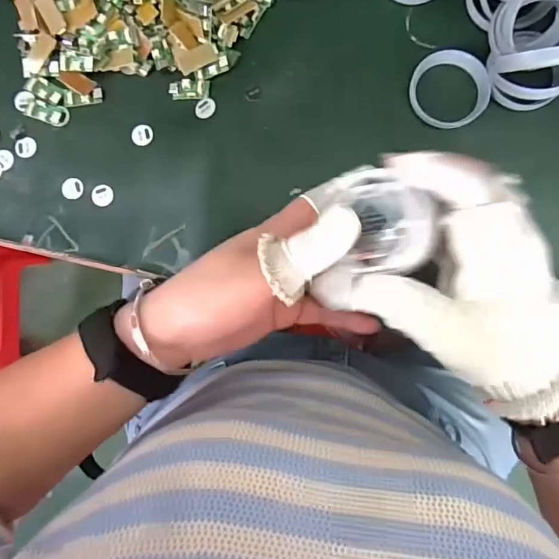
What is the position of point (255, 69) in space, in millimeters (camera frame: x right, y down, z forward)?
(-19, -168, 348)

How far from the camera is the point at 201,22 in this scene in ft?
1.095

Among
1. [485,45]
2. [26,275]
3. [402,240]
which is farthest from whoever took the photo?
[26,275]

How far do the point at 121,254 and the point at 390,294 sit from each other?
0.717 feet

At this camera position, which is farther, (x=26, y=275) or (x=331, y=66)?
(x=26, y=275)

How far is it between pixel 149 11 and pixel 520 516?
0.423m

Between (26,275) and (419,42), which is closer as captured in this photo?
(419,42)

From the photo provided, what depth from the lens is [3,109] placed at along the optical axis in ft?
1.196

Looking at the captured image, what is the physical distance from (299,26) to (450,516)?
0.350 meters

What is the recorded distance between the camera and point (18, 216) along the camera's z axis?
14.05 inches

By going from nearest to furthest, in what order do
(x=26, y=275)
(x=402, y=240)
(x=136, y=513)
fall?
(x=136, y=513) → (x=402, y=240) → (x=26, y=275)

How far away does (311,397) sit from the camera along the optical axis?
36.0cm

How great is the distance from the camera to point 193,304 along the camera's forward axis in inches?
9.23

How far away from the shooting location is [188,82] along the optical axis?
13.82 inches

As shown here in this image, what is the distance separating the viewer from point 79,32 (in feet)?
1.144

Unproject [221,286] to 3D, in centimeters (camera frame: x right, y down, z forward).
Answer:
(-3.0, 0.3, 22.8)

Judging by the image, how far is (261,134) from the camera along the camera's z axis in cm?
35.5

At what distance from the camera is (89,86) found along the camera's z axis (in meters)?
0.355

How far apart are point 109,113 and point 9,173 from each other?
0.315 ft

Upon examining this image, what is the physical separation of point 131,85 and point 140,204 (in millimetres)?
102

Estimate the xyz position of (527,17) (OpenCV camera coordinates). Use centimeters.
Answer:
(19.5, -20.6, 34.2)

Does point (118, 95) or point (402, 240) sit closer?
point (402, 240)

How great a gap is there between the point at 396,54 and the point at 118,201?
0.255 m
